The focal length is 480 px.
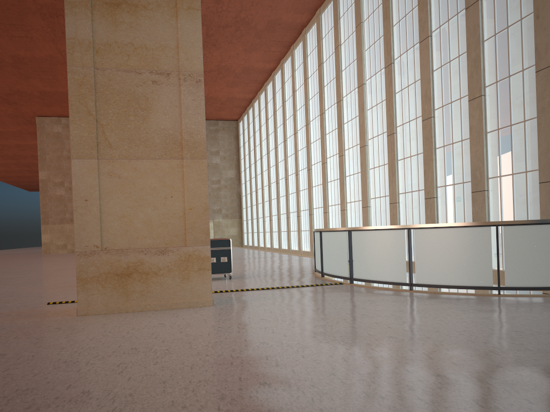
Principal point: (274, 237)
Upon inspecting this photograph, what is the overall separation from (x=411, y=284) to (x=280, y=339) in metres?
6.18

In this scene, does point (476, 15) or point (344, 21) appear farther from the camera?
point (344, 21)

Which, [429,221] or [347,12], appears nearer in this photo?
[429,221]

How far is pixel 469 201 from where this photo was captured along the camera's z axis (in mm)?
18657

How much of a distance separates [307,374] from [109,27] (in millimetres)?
9243

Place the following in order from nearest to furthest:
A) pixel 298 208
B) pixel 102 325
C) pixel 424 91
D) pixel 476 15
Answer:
pixel 102 325 → pixel 476 15 → pixel 424 91 → pixel 298 208

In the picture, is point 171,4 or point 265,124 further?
point 265,124

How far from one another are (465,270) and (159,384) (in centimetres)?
864

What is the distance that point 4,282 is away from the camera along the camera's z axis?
2005cm

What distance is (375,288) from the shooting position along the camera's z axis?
13413 mm

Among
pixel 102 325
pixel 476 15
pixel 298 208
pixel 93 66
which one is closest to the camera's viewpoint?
pixel 102 325

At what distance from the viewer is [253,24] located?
1406 inches

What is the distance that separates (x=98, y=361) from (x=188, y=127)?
20.8ft

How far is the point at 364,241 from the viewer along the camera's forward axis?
45.9 ft

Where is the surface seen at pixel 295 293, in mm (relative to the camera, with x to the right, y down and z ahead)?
(558, 1554, 13163)

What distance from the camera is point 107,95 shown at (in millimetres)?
10831

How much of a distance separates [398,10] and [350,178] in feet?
32.5

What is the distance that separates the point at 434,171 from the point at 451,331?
561 inches

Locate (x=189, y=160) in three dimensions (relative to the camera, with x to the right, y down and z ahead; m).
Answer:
(-2.02, -1.81, 11.26)

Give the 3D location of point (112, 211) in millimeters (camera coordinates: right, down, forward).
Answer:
(-3712, -583, 10860)

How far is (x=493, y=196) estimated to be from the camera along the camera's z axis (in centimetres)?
1729

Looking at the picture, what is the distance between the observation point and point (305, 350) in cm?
685

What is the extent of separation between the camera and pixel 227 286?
51.0ft
